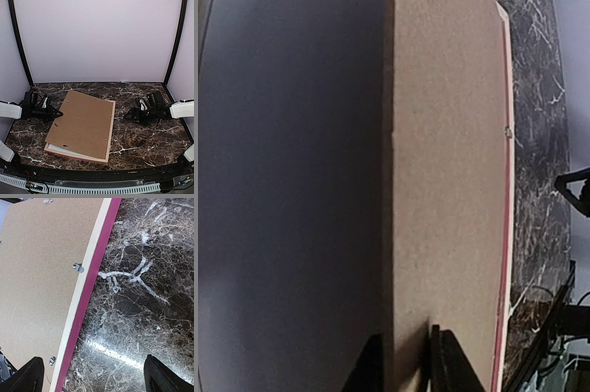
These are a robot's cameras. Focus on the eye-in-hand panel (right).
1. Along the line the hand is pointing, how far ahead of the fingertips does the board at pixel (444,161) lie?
3.6 cm from the fingertips.
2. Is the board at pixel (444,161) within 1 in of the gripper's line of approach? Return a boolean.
False
